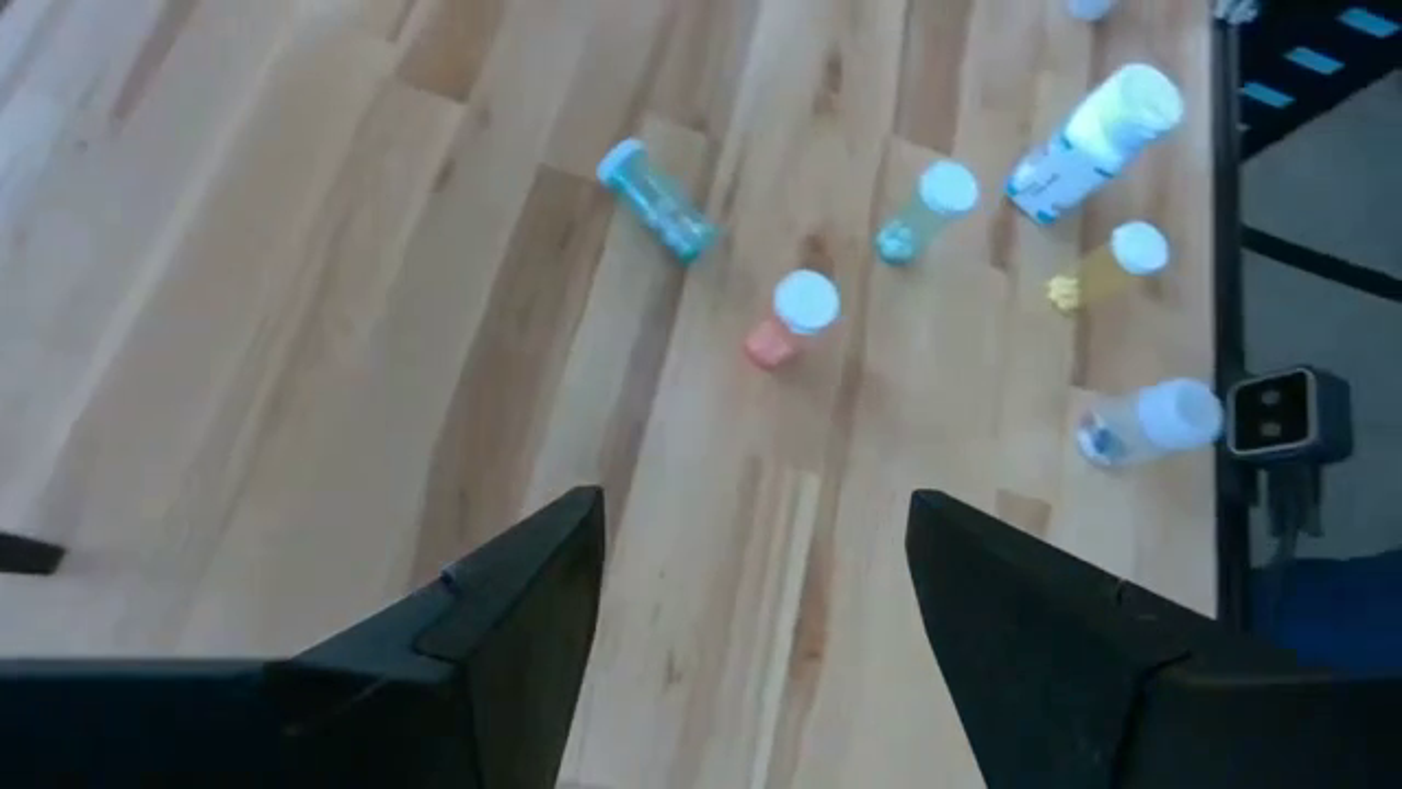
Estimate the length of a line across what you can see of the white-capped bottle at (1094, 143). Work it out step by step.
Real span ≈ 3.8 cm
Endpoints: (1072, 117), (1118, 172)
Apparent span = sqrt((1118 - 1072)^2 + (172 - 117)^2) = 72 px
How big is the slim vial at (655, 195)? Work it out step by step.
Real span ≈ 6.6 cm
Endpoints: (611, 151), (707, 247)
Apparent span = sqrt((707 - 611)^2 + (247 - 151)^2) = 136 px
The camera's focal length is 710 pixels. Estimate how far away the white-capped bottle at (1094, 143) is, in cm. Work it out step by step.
Distance from the camera = focal length * real span / apparent span = 710 * 3.8 / 72 = 37.5 cm
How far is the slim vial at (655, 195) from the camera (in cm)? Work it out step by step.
Distance from the camera = focal length * real span / apparent span = 710 * 6.6 / 136 = 34.5 cm
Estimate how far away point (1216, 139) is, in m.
0.48
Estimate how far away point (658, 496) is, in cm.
32.9
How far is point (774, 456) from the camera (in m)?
0.35
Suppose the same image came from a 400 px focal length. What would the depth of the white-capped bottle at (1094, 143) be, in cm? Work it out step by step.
Distance from the camera = focal length * real span / apparent span = 400 * 3.8 / 72 = 21.1 cm
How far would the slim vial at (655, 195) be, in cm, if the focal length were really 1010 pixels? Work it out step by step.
Distance from the camera = focal length * real span / apparent span = 1010 * 6.6 / 136 = 49.0 cm
